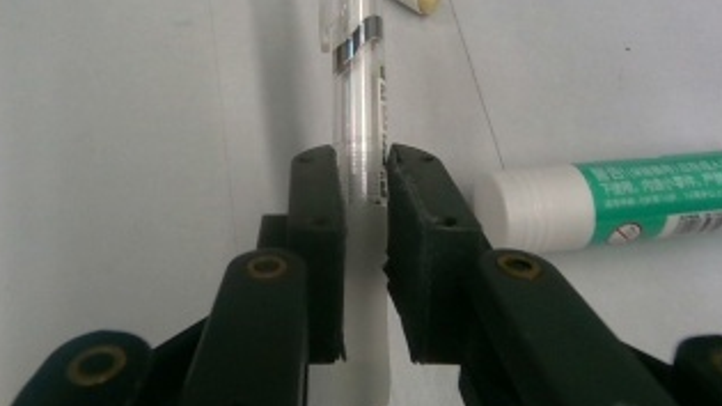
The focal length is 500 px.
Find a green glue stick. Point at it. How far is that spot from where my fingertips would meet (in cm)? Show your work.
Where the fingertips would meet: at (356, 198), depth ≈ 11.2 cm
Green glue stick: at (569, 207), depth ≈ 13.8 cm
Forward = object depth - fingertip depth = 13.8 - 11.2 = 2.6 cm
Right of the fingertips ≈ 6.2 cm
Down from the fingertips ≈ 0.5 cm
Total distance = √(forward² + right² + down²) = √(2.6² + 6.2² + 0.5²) = 6.7 cm
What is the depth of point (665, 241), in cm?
15.9
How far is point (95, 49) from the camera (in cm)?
18.1
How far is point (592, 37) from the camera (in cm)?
18.6
